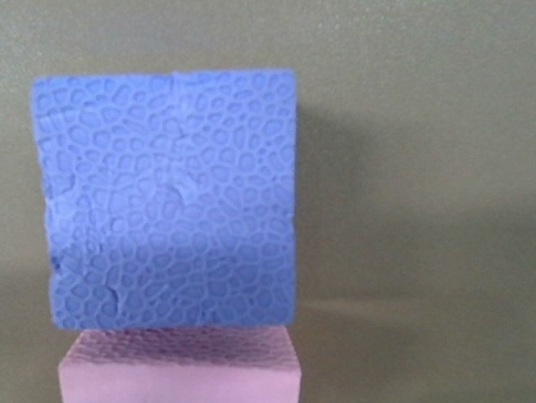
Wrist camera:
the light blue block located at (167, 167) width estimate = 5.5cm.
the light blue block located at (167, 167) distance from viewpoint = 10.9cm.
